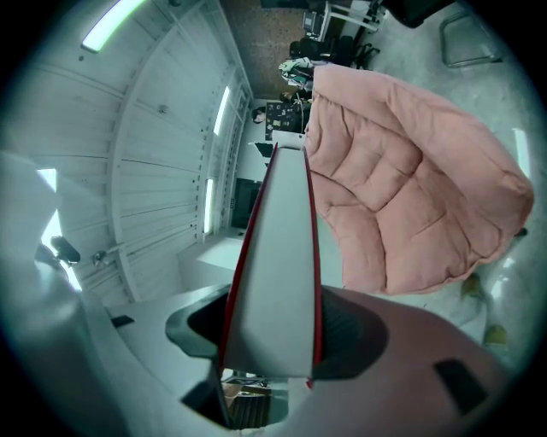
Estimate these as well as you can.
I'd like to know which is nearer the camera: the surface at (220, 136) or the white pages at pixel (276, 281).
white pages at pixel (276, 281)
